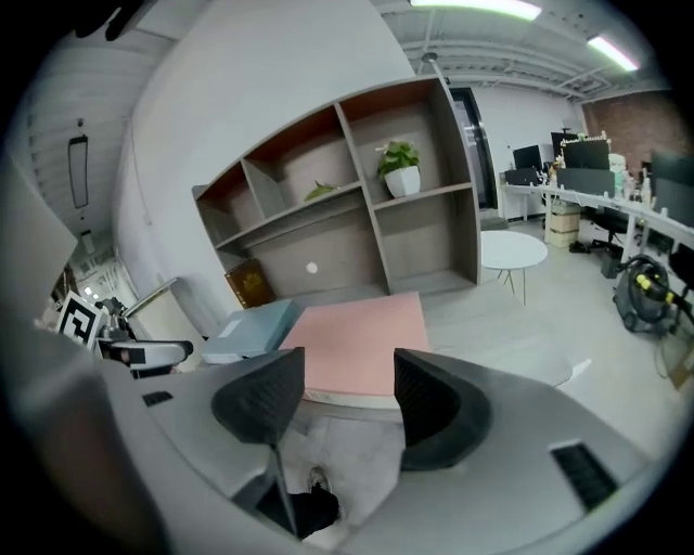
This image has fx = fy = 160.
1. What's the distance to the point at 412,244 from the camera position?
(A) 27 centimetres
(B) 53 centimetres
B
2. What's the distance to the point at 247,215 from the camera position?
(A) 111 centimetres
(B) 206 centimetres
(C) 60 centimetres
C
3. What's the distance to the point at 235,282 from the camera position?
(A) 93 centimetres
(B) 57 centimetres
B
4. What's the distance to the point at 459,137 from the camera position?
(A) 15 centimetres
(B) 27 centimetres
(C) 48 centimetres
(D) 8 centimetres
B
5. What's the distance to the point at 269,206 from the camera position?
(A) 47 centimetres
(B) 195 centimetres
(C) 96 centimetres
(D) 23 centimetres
A
